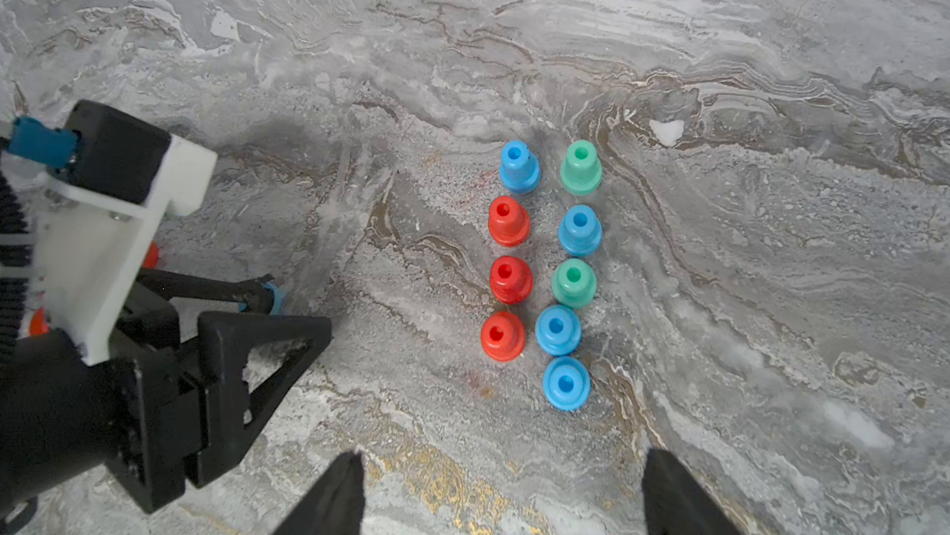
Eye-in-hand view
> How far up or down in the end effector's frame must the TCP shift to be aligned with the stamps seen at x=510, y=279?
You'd move 5.1 cm down.
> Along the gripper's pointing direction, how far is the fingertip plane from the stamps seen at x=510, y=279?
14.6 cm more.
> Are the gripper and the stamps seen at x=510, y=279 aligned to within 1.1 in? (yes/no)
No
